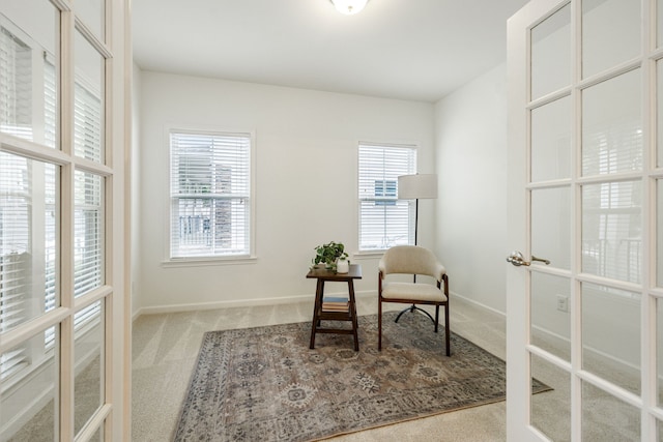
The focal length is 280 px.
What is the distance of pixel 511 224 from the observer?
1.33 meters

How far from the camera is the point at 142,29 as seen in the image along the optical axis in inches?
96.0

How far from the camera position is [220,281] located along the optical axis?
337 cm

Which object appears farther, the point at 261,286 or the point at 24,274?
the point at 261,286

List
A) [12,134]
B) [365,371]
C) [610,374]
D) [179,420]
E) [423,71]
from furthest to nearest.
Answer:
[423,71], [365,371], [179,420], [610,374], [12,134]

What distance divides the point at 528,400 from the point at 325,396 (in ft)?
3.53

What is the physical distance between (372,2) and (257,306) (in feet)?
10.5

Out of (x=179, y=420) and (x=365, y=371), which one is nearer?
(x=179, y=420)

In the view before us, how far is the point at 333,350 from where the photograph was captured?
2.35m

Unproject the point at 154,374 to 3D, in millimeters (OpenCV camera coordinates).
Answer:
(-1256, 1090, 2020)

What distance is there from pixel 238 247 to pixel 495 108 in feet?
11.0

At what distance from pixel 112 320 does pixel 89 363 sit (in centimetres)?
12

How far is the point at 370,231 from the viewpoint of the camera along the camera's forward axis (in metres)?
3.90

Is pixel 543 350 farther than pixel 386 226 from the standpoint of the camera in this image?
No

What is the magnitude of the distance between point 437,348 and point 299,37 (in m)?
2.97

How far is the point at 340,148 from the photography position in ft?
12.2

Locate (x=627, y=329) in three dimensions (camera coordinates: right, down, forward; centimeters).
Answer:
(96, 35, 92)

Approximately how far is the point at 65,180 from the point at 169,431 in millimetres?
1473

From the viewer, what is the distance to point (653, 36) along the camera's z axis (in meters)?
0.85

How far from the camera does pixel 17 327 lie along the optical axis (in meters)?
0.55

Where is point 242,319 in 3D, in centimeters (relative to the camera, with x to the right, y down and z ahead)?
(-95, 106, 305)

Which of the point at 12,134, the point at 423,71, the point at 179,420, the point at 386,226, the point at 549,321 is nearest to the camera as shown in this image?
the point at 12,134

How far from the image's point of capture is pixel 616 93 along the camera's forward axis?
3.09 ft
